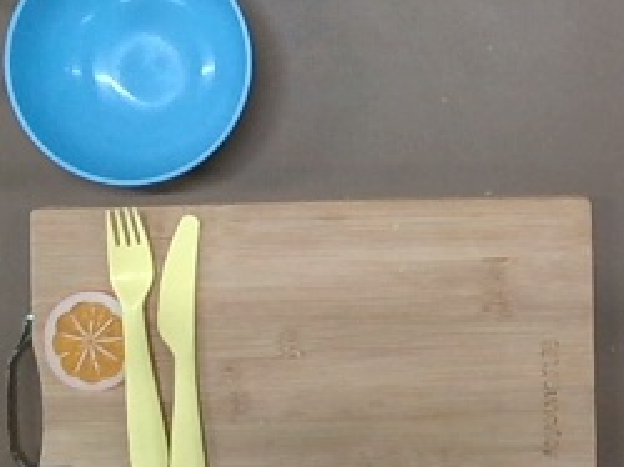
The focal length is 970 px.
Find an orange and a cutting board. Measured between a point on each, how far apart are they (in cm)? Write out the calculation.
Orange: pixel (83, 338), depth ≈ 56.3 cm
Cutting board: pixel (395, 348), depth ≈ 56.7 cm
Gap across the image ≈ 18.2 cm
Depth gap = 56.7 - 56.3 = 0.4 cm
Total distance = sqrt(gap across the image^2 + depth gap^2) = sqrt(18.2^2 + 0.4^2) = 18.2 cm
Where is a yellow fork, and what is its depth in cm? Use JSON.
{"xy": [128, 238], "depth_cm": 56.3}
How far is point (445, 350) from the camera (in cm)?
56.8
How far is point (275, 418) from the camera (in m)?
0.57
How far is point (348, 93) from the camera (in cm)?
58.2
